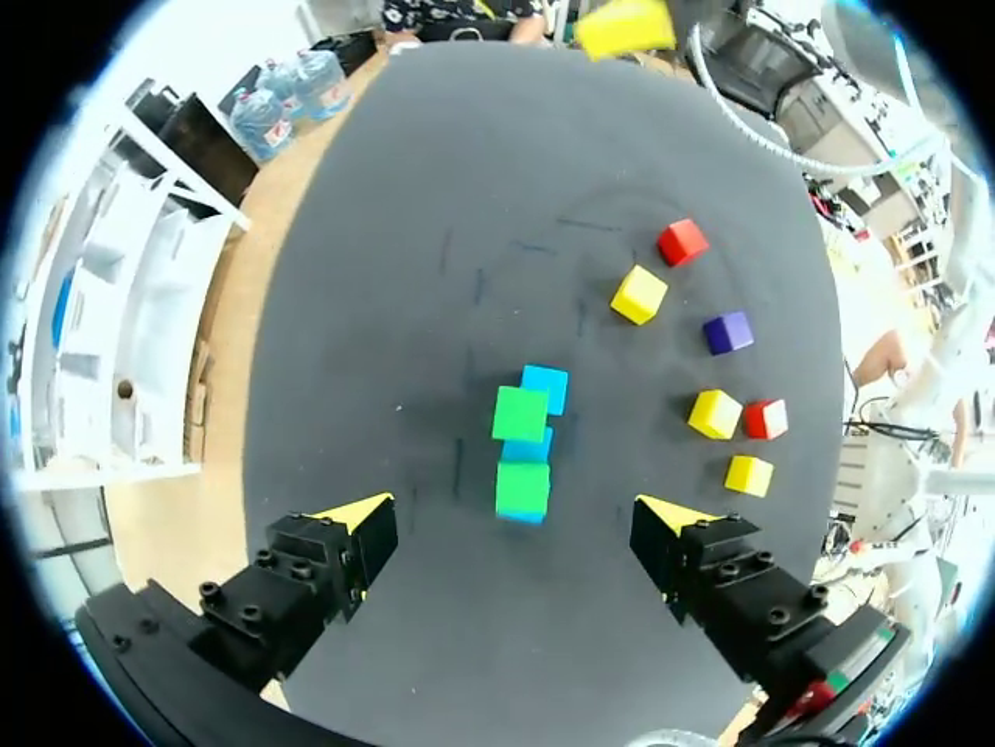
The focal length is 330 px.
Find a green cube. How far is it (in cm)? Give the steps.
Pixel: (520, 411)
Edges: (494, 411), (546, 418)
Span in the image = √((546 - 494)² + (418 - 411)²) = 52 px
Actual span ≈ 3.1 cm
Depth = focal length × actual span / span in the image = 330 × 3.1 / 52 = 19.7 cm
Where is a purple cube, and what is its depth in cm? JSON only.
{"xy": [726, 333], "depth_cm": 22.7}
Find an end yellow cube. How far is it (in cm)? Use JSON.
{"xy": [717, 411], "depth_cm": 22.0}
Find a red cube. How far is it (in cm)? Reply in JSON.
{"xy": [681, 241], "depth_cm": 23.3}
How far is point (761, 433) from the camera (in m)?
0.228
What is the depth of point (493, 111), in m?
0.278
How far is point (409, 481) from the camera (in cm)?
23.8
